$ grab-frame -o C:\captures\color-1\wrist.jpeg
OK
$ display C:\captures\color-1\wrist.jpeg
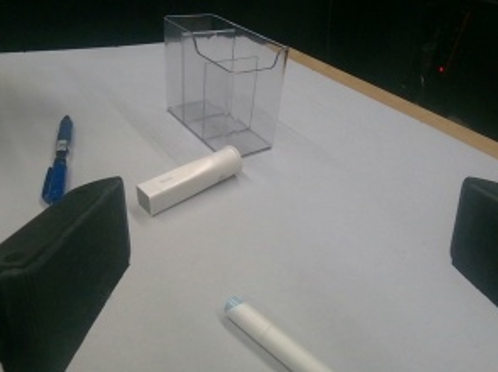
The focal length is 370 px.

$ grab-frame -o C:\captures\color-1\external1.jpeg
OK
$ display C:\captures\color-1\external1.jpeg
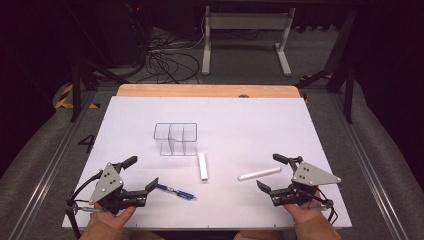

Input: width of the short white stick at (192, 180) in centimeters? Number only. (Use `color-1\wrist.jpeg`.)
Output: 2.5
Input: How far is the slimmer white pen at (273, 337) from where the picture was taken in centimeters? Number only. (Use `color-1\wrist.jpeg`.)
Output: 19.2
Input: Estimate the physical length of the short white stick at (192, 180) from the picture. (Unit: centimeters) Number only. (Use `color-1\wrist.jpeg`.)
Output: 9.3
